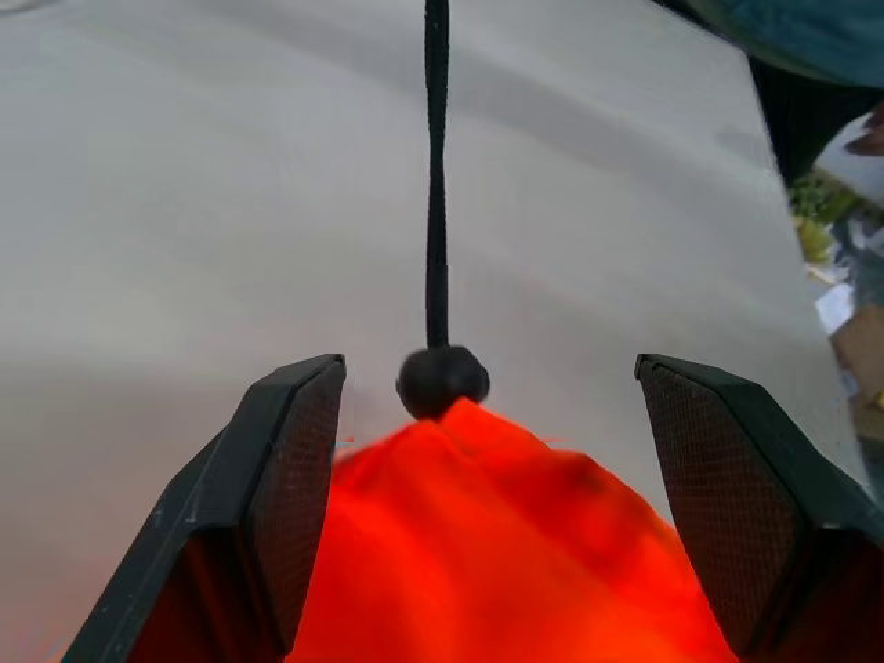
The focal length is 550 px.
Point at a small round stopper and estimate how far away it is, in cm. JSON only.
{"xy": [442, 380], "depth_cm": 10.9}
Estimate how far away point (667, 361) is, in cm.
9.7
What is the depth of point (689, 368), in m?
0.09
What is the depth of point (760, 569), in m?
0.07
